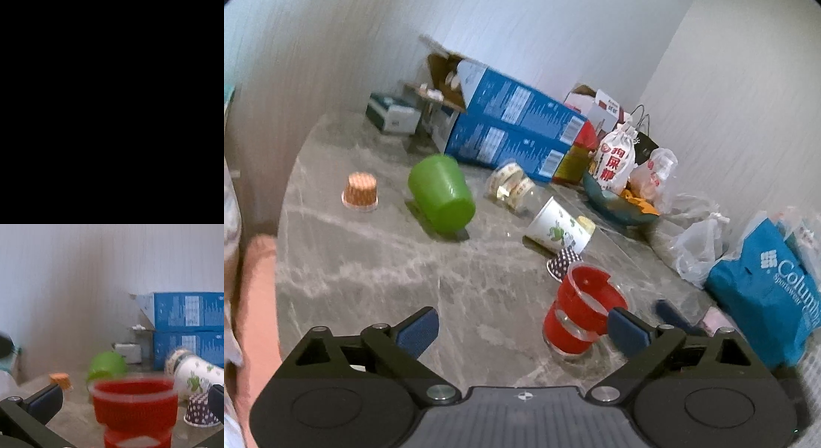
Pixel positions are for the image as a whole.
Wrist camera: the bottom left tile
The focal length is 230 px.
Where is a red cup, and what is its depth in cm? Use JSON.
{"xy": [135, 408], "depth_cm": 14.5}
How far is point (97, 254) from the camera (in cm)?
87.9
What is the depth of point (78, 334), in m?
0.887
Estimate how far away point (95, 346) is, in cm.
88.2
